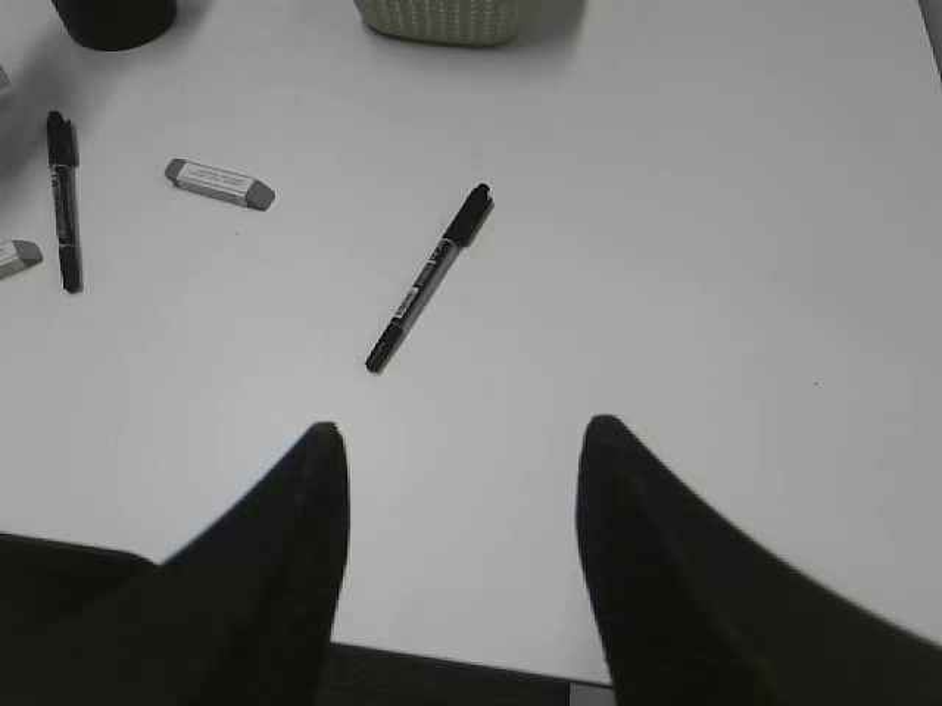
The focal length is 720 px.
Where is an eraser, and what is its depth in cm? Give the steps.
Pixel: (195, 177)
Endpoints: (165, 170), (273, 198)
Size in pixels = √((273 - 165)² + (198 - 170)²) = 112 px
Real size ≈ 6.7 cm
Distance = focal length × real size / size in pixels = 720 × 6.7 / 112 = 43.1 cm
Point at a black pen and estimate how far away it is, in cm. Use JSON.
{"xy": [468, 219], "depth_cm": 42.7}
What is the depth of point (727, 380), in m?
0.386
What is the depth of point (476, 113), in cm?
48.4
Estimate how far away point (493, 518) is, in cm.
34.7
